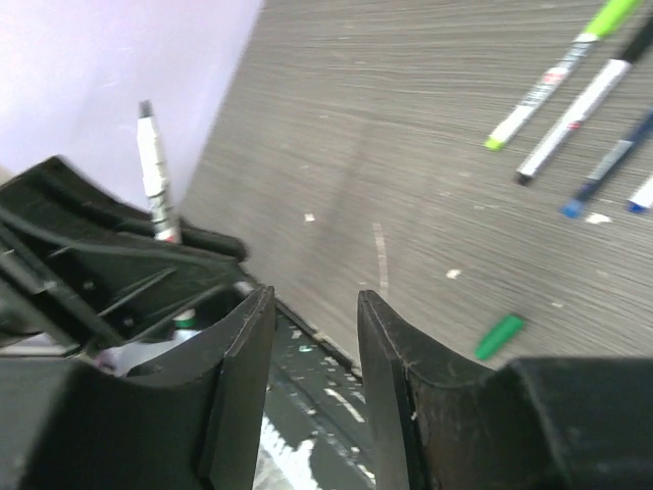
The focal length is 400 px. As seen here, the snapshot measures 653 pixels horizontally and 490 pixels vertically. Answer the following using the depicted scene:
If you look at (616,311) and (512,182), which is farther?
(512,182)

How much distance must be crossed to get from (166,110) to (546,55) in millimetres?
575

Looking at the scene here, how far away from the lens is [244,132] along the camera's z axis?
0.604 meters

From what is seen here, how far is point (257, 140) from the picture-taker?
574 mm

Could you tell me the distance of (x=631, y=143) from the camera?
0.255 meters

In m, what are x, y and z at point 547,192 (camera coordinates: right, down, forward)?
(0.165, -0.042, 0.291)

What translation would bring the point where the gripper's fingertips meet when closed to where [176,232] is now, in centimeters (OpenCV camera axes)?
(-7.5, -2.7, 6.4)

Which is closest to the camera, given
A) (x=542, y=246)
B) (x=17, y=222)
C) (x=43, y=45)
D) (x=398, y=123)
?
(x=17, y=222)

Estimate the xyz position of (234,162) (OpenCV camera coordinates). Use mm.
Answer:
(-131, -131, 604)

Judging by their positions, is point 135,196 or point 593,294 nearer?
point 593,294

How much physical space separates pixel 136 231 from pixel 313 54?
0.403 m

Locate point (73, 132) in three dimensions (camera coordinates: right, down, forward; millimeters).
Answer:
(-380, -180, 610)

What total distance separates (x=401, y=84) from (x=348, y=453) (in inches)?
14.19

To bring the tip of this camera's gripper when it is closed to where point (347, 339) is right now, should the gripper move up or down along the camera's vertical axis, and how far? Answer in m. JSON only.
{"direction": "down", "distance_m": 0.069}

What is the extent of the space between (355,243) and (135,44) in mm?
493

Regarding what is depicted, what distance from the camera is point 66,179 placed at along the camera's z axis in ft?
0.709

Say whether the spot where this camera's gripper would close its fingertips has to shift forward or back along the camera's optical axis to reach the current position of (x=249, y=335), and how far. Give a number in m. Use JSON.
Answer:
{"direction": "back", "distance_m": 0.052}

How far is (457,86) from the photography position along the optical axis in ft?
1.191

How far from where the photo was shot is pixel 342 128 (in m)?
0.457

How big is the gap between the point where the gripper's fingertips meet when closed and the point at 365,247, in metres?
0.251

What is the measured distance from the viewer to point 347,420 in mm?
365

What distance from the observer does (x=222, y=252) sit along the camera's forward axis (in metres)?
0.225

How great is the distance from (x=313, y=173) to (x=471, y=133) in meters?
0.191

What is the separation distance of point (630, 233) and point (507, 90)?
15.0cm

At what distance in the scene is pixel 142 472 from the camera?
0.048 m

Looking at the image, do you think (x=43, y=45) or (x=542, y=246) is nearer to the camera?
(x=542, y=246)

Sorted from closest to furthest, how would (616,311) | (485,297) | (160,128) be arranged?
(616,311), (485,297), (160,128)
